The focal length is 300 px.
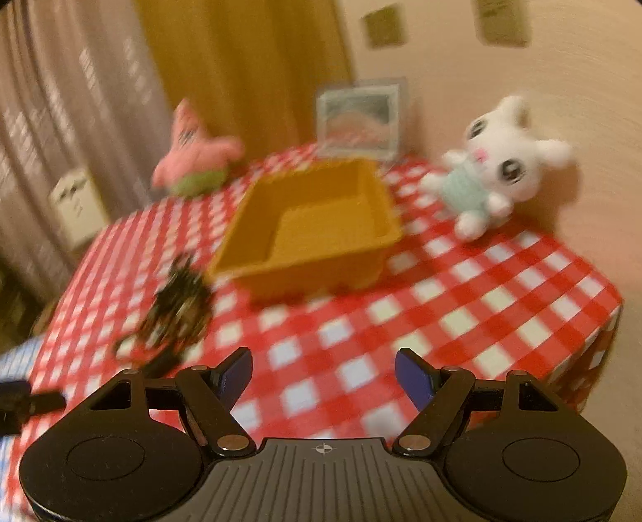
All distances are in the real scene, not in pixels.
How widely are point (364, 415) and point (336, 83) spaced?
2.735ft

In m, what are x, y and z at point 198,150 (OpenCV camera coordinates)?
(-0.291, -0.268, 0.668)

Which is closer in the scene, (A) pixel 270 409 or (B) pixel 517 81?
(A) pixel 270 409

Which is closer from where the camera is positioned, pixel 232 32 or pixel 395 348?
pixel 395 348

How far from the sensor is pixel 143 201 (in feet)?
5.13

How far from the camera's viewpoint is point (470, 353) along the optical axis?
0.25 m

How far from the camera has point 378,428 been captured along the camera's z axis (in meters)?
0.21

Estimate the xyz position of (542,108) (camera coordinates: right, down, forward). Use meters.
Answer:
(0.271, -0.194, 0.275)

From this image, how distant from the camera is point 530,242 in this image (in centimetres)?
33.8

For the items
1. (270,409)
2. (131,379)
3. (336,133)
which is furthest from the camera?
(336,133)

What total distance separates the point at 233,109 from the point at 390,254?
62.3cm

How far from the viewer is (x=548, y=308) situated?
0.26 metres

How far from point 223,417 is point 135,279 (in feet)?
1.76

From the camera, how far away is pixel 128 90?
1242 mm

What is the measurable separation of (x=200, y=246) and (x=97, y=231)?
4.639 ft

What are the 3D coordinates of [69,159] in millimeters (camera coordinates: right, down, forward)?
(-1421, -602, 1256)

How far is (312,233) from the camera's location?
0.47m

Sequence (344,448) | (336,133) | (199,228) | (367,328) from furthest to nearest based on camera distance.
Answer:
(336,133)
(199,228)
(367,328)
(344,448)

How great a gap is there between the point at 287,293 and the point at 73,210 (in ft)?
5.62

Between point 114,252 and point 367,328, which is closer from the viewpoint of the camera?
point 367,328

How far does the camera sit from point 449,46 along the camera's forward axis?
0.38 metres

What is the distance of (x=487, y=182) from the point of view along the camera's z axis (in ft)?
1.04

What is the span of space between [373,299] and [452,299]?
0.09m
